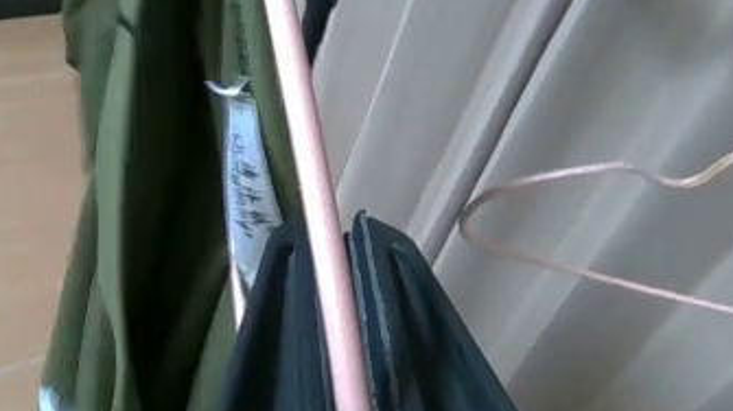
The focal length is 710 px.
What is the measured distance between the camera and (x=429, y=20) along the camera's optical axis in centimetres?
87.1

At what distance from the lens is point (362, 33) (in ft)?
3.38

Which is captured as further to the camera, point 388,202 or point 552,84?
point 388,202

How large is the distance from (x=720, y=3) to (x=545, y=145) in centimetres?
21.7

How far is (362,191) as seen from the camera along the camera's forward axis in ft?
3.57

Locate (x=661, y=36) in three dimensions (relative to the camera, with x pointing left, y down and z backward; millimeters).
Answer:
(-279, -159, -733)

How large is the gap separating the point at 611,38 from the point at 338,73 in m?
0.50

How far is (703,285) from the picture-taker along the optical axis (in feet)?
2.54

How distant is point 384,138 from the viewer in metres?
1.01

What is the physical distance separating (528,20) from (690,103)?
205 mm

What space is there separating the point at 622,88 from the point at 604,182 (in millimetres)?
125

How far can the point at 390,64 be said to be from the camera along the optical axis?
0.92m

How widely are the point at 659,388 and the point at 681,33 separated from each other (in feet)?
1.37

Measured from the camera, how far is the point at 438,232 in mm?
1051

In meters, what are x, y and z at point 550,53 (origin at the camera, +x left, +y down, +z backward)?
(-0.191, -0.158, -0.800)

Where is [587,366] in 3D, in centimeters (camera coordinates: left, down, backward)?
(-26.9, 20.0, -90.2)

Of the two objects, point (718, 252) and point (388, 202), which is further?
point (388, 202)

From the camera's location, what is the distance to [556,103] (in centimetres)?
79.9

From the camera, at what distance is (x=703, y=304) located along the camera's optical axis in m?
0.75

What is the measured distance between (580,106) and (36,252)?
3.544 ft
